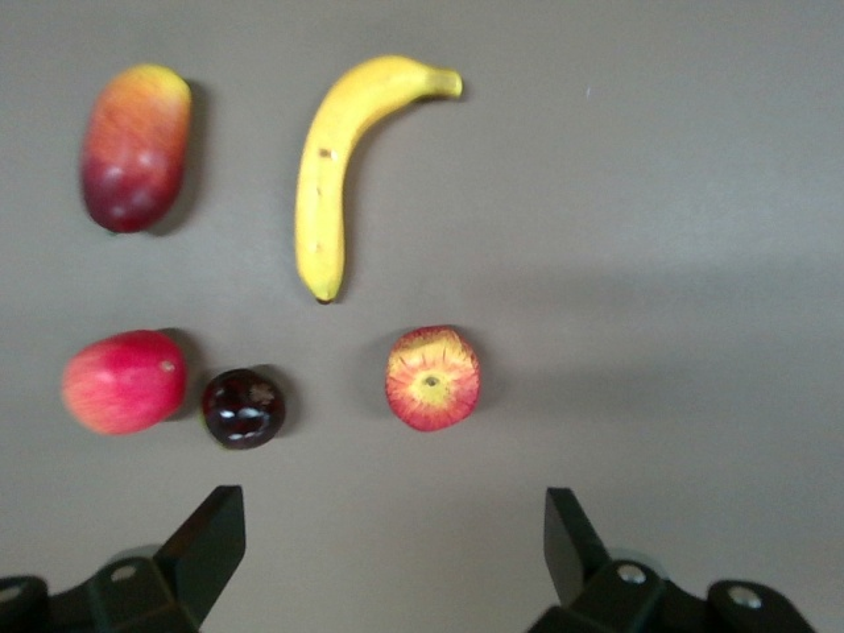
From the camera's view, to sweep the pinkish-red round fruit at <124, 383> away from the gripper, do you sweep to the left? Return JSON.
=> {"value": "yes"}
Turn the image a quarter turn counterclockwise. Which of the small dark round fruit at <244, 409> or the yellow banana would then be further left? Return JSON.
=> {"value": "the yellow banana"}
As seen from the camera, a string stretched from the pinkish-red round fruit at <124, 383> to the gripper would run in which direction, left or right? Return JSON.
=> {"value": "right"}
Which appears later when sweeping across the photo from left to right, the elongated red-yellow fruit at <136, 137> or the yellow banana? Return JSON.
=> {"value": "the yellow banana"}
Making a two-panel strip of the apple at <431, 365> and the elongated red-yellow fruit at <136, 137> arranged as they are in the photo, which panel goes on the left, the apple or the elongated red-yellow fruit at <136, 137>? Return JSON.
=> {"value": "the elongated red-yellow fruit"}
To slide the small dark round fruit at <244, 409> until it touches the yellow banana, which way, right or left, must the small dark round fruit at <244, 409> be pushed as seen in the image? Return JSON.
=> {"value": "right"}
